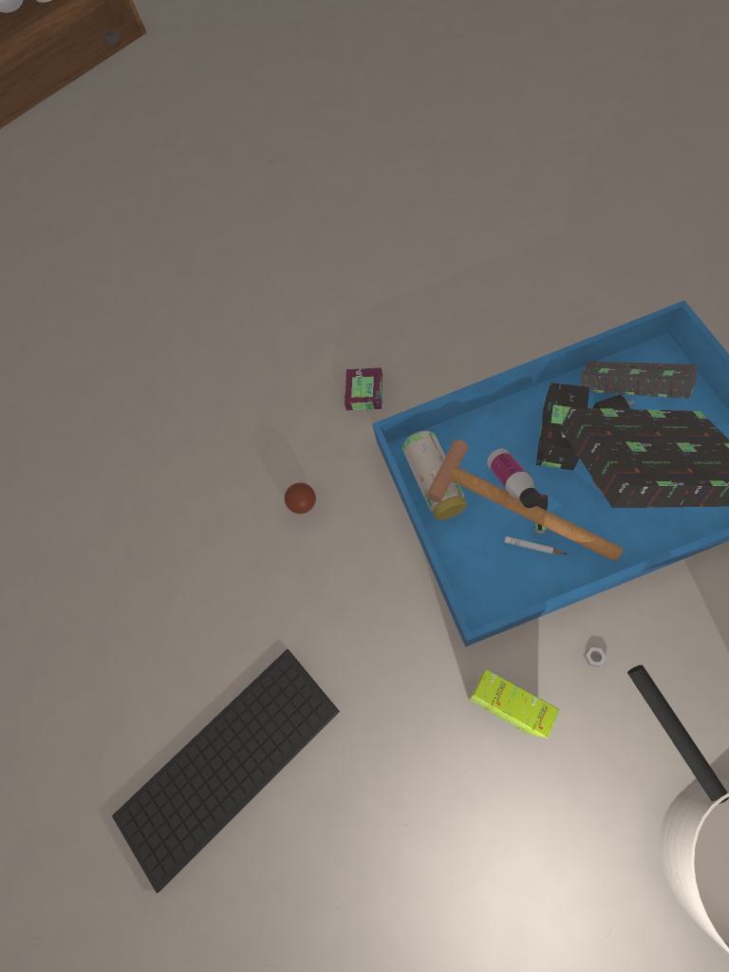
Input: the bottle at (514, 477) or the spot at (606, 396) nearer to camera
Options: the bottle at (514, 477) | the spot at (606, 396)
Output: the bottle at (514, 477)
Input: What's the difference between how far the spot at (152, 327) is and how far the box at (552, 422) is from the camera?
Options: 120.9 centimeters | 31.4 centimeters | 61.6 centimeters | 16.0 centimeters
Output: 31.4 centimeters
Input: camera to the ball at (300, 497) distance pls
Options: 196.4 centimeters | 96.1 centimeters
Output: 96.1 centimeters
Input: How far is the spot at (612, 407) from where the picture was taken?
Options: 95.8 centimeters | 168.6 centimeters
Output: 95.8 centimeters
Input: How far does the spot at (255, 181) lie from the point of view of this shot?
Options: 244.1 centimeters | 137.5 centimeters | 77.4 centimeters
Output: 137.5 centimeters
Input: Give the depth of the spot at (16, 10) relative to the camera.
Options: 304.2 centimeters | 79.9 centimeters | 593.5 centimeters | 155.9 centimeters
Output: 155.9 centimeters
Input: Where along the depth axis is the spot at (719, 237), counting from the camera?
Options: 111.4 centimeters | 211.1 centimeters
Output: 111.4 centimeters
